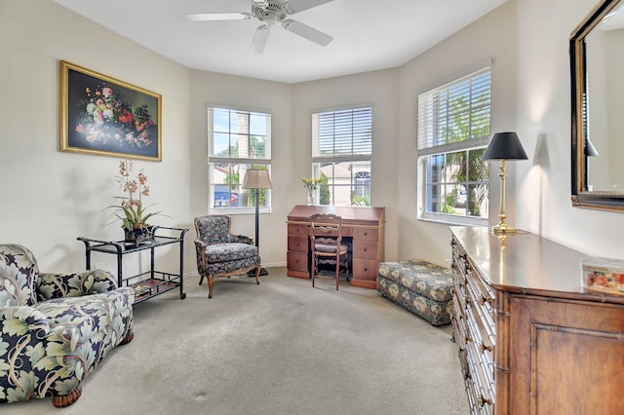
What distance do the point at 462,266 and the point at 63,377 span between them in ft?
7.97

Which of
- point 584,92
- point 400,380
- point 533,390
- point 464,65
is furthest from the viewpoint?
point 464,65

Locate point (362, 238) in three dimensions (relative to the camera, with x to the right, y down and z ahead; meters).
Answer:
(0.64, 0.39, 3.93)

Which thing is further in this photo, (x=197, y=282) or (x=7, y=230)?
(x=197, y=282)

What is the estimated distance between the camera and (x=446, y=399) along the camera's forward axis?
181 centimetres

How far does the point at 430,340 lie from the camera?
2.51 m

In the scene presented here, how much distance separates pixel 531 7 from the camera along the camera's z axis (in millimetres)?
2357

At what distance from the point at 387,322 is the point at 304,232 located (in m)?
1.77

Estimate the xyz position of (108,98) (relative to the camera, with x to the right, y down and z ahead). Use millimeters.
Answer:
(-2133, -1141, 3230)

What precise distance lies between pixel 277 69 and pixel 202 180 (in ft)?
6.16

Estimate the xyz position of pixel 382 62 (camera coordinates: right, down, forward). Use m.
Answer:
(0.92, -1.88, 4.01)

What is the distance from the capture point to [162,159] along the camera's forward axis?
3.90m

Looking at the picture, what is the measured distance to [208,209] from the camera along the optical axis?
4.43 metres

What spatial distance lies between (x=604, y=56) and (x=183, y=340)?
3210mm

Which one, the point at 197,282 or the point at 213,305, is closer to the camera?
the point at 213,305

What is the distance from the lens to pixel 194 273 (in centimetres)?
440

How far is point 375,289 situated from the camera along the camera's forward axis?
383 centimetres

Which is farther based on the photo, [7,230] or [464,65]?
[464,65]

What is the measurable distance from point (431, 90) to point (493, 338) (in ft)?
10.4

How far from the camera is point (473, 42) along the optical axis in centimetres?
306

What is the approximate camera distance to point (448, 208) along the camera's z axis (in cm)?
352

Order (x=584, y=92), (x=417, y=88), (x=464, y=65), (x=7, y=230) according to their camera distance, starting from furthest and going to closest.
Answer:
1. (x=417, y=88)
2. (x=464, y=65)
3. (x=7, y=230)
4. (x=584, y=92)

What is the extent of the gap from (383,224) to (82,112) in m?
3.59
